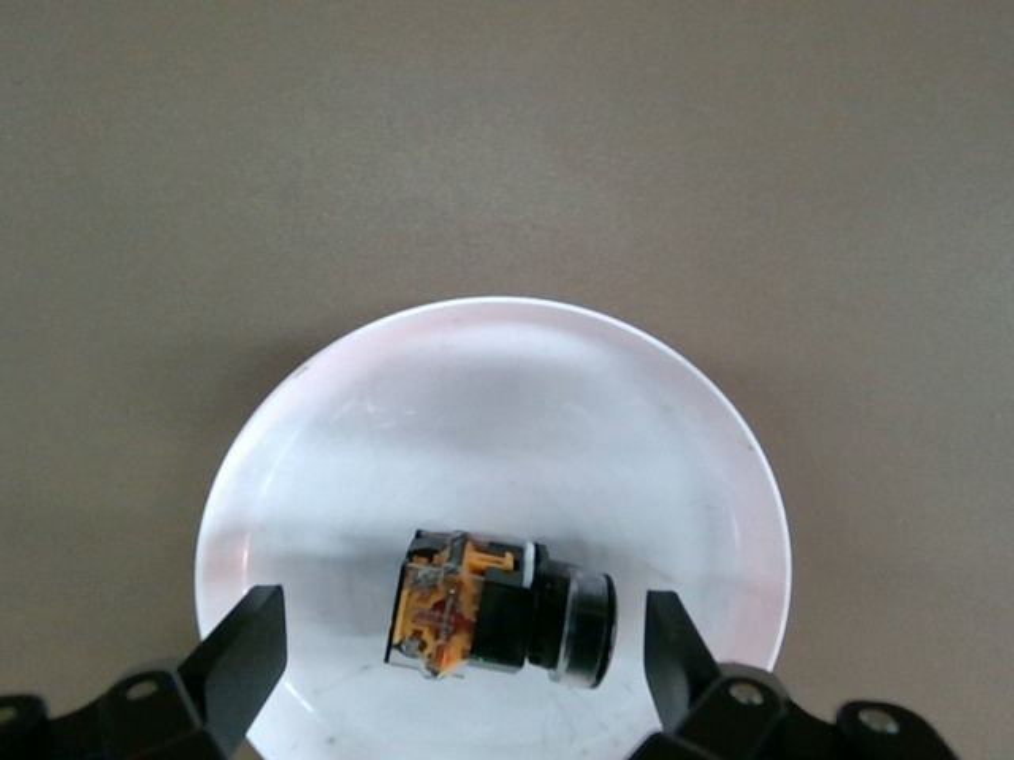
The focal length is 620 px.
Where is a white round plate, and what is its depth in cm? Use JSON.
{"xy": [541, 420], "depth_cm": 20.0}
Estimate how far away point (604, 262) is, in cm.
19.6
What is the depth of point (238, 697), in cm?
12.2
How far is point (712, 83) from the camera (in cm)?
19.0
